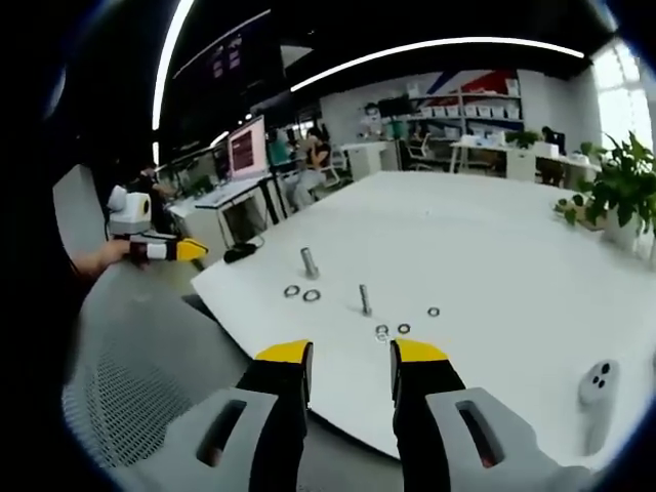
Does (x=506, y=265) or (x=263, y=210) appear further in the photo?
(x=263, y=210)

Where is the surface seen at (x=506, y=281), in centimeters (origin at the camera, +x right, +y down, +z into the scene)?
(30.6, 6.9, 31.6)

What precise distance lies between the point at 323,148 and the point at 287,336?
2620mm

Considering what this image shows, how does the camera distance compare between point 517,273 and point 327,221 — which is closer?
point 517,273

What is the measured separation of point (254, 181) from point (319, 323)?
25.16 inches

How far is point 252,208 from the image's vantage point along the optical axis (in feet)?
7.845

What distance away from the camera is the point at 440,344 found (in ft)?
0.833

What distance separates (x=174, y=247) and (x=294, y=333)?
0.778 ft

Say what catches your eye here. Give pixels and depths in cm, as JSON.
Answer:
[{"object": "studs", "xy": [308, 261], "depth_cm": 43.7}]

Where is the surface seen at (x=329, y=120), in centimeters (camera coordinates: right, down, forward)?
(-37.2, -351.2, 542.2)

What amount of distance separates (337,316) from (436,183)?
0.812 m

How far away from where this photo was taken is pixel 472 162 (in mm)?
3933

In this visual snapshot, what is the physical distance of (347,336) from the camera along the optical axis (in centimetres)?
30.4

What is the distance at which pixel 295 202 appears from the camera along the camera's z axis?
2.493 m

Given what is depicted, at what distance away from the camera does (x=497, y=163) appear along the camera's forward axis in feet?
11.194

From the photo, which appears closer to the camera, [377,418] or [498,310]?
[377,418]

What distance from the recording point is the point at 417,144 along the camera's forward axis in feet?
14.117

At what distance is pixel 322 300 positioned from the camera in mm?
385
